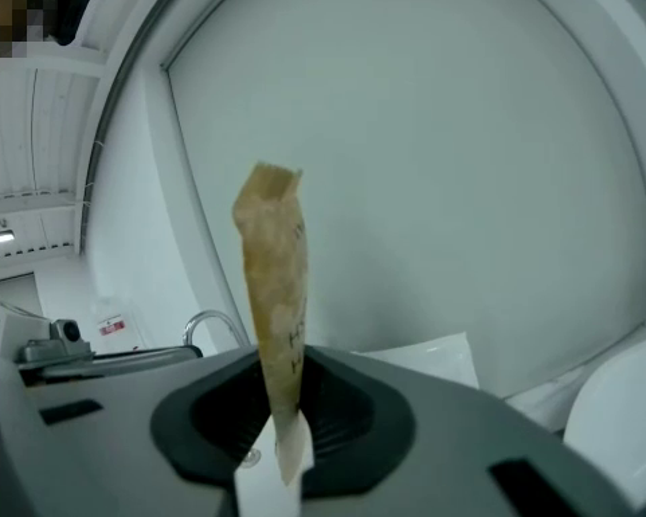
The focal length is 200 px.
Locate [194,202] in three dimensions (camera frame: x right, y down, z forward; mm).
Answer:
(-556, -244, 756)

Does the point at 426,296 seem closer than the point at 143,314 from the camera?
Yes

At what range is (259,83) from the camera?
552mm

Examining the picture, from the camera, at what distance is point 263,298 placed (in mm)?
68

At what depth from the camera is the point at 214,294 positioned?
72.7 centimetres

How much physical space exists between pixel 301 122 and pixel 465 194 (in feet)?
1.59

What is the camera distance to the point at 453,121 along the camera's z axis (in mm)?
391

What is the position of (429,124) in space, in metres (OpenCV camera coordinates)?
(0.266, -0.320, 0.414)

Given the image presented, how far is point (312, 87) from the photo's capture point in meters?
0.49

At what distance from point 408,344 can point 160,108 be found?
146.3cm

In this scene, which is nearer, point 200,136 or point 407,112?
point 407,112

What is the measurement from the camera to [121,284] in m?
1.03

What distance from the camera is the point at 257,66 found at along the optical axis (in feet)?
1.77

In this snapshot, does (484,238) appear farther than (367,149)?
No

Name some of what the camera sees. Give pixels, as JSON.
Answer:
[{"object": "tan paper packet", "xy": [274, 267]}]

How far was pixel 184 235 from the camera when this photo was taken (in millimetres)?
681

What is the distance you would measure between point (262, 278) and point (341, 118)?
0.58 m

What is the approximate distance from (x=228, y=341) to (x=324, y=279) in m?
0.47
